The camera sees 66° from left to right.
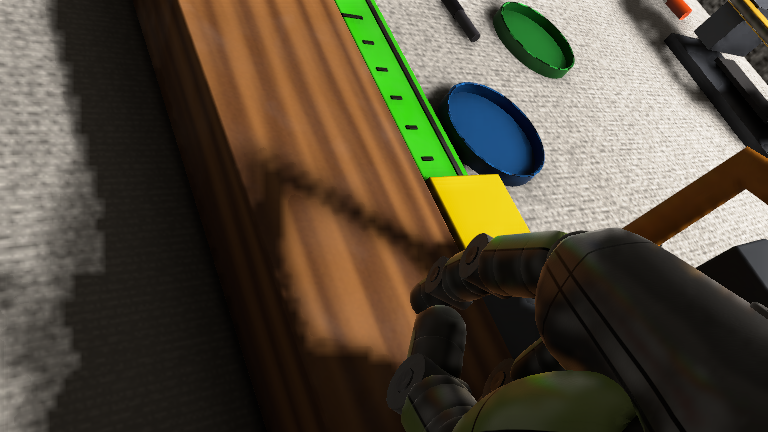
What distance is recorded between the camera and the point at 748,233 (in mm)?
706

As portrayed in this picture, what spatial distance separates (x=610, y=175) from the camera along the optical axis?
614 mm

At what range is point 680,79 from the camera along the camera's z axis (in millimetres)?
888

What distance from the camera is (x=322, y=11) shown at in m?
0.408

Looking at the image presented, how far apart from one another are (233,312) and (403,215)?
0.350 feet

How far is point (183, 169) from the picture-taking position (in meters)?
0.353

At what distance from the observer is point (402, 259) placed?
318 millimetres

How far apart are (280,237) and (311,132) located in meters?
0.078

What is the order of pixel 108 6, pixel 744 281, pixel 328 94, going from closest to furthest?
pixel 744 281
pixel 328 94
pixel 108 6

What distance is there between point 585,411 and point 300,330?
0.185m

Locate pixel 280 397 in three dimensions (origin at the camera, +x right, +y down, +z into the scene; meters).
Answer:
(-0.048, 0.085, 0.276)

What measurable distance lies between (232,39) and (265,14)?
0.131 feet

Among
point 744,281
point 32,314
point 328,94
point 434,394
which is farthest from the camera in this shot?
point 328,94

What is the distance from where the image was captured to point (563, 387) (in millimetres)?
99

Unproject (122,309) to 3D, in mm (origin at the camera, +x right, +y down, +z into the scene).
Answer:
(-128, 46, 290)

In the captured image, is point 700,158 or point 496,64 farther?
point 700,158

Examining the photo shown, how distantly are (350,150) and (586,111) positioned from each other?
16.36 inches

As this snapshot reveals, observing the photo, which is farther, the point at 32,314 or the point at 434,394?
the point at 32,314

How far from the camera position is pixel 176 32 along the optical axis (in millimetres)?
345

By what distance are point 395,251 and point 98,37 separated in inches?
9.32

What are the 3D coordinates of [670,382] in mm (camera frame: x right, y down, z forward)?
(41, 24, 85)

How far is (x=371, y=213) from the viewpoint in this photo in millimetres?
325

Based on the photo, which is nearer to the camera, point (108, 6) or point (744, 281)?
point (744, 281)
